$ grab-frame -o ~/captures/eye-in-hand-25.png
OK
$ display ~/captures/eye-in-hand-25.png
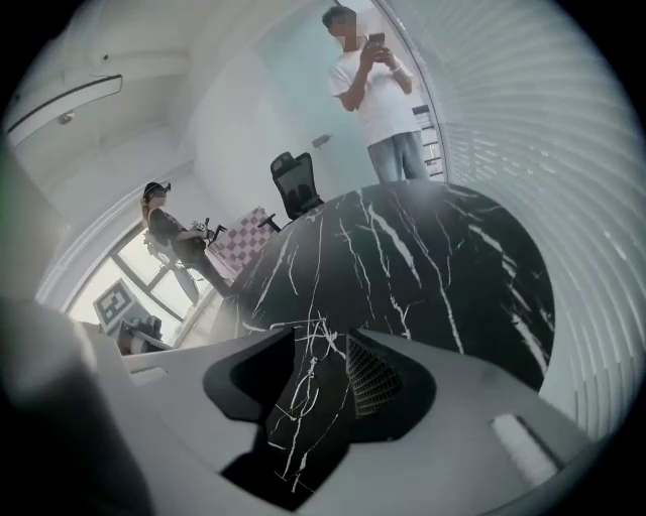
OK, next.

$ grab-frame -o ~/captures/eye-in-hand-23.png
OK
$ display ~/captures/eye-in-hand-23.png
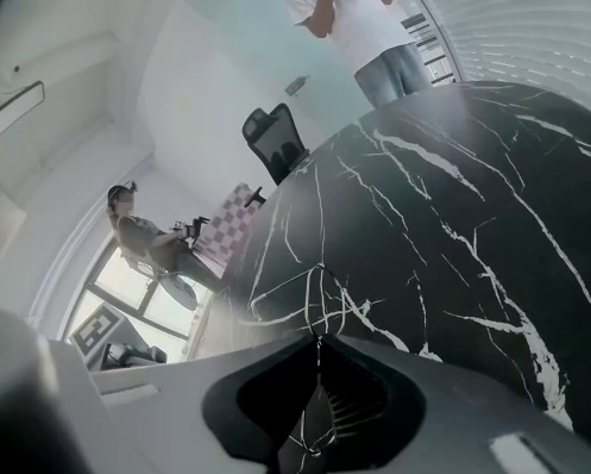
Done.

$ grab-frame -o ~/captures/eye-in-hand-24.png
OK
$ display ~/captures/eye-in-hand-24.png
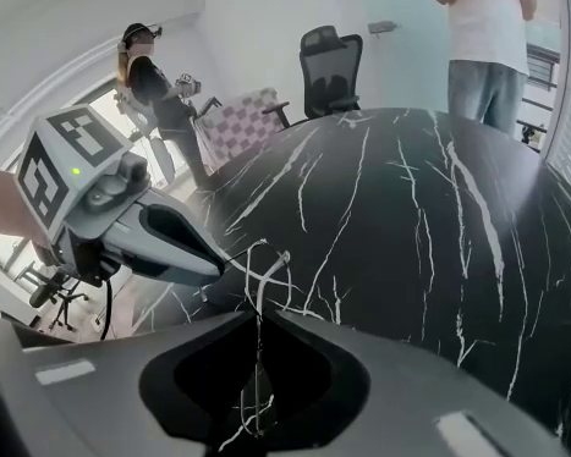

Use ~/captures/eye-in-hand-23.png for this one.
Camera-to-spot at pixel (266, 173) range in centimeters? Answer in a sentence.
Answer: Along the camera's viewing axis, the spot at pixel (266, 173) is 216.6 centimeters out.
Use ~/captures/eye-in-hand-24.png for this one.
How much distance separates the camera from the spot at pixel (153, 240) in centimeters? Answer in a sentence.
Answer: The spot at pixel (153, 240) has a depth from the camera of 12.2 centimeters.
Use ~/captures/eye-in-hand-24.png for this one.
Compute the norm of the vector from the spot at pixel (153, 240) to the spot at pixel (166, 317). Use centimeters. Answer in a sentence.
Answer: In the real scene, the spot at pixel (153, 240) and the spot at pixel (166, 317) are separated by 15.0 centimeters, point to point.
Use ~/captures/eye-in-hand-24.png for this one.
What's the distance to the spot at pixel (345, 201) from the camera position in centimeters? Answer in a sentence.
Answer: The spot at pixel (345, 201) is at a depth of 25.9 centimeters.
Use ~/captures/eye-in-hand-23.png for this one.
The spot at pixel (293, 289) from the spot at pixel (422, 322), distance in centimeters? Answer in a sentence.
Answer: Taking depth into account, the spot at pixel (293, 289) and the spot at pixel (422, 322) are 16.5 centimeters apart.
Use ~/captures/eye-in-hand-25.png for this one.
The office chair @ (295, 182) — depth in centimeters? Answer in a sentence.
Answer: The camera depth at the office chair @ (295, 182) is 151.6 centimeters.
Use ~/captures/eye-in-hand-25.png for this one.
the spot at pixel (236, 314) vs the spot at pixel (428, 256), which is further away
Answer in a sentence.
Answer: Of the spot at pixel (236, 314) and the spot at pixel (428, 256), the more remote from the camera is the spot at pixel (236, 314).
